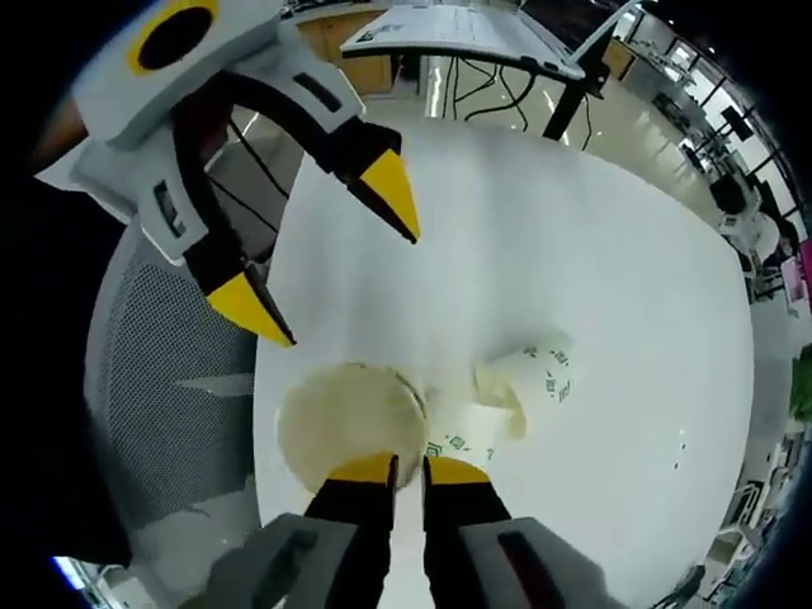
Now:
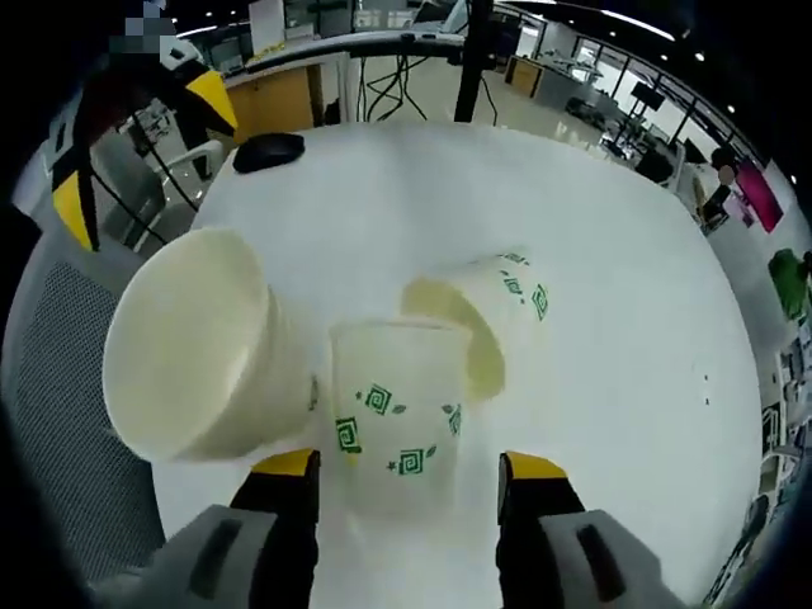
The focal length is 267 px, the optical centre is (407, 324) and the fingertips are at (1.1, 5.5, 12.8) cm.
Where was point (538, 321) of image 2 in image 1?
[561, 401]
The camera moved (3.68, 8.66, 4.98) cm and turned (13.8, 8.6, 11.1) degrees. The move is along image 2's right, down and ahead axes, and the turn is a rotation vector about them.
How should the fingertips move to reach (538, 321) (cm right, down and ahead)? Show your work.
Same point in image 1: (561, 401)
Lens distortion: too large to triangulate
Depth ≈ 13.5 cm
Right of the camera ≈ 7.3 cm
Down from the camera ≈ -0.1 cm
Offset = (right, down, depth) - fingertips = (7.3, -0.1, 13.5) - (1.1, 5.5, 12.8) = (6.2, -5.6, 0.7) cm
Would the fingertips close on that exact spot? no
